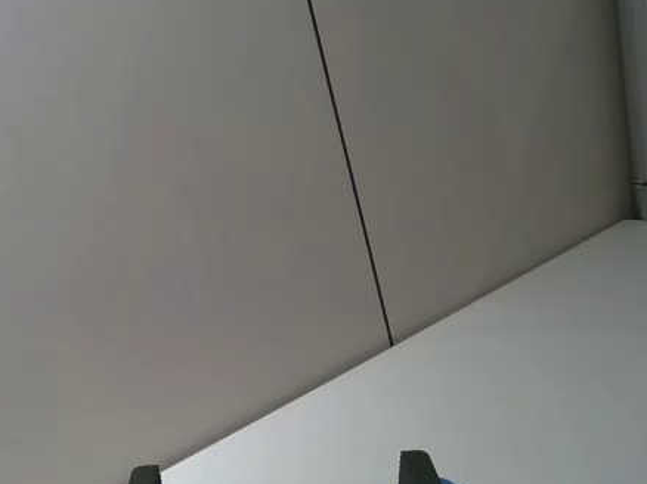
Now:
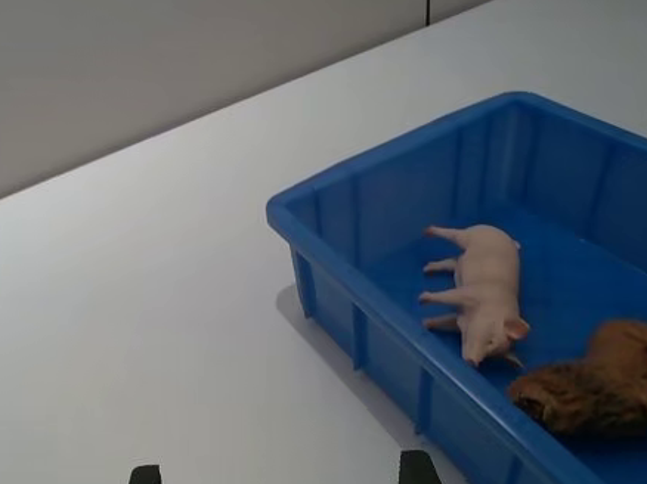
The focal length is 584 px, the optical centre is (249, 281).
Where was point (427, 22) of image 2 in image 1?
[390, 342]
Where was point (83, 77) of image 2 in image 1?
[55, 448]
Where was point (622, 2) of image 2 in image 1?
[570, 310]
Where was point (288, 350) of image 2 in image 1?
out of view
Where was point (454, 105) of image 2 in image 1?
[409, 445]
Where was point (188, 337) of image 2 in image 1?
out of view
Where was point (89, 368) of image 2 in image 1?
out of view
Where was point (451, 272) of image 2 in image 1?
out of view
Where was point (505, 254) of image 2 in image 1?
out of view
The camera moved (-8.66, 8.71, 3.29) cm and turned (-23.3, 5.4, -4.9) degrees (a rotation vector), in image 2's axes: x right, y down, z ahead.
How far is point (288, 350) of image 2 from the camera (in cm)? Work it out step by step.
In image 1: out of view, so can't triangulate
Depth by eye ≈ 31.5 cm
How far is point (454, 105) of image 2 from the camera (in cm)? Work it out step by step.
In image 1: (409, 445)
Lens distortion: small
With the camera's turn undone = (409, 445) rotated by (23.3, -5.4, 4.9) degrees = (343, 212)
Parallax in x = 343 − 454 = -111 px
Pixels from centre = 343 − 249 = 94 px
Depth = (focal length × move right − pixels from centre × move ahead) ÷ parallax = (584 × (-8.66) − 94 × 3.29) ÷ (-111) = (-5057.44 − 309.26) ÷ (-111) = -5366.7 ÷ (-111) = 48.3 cm
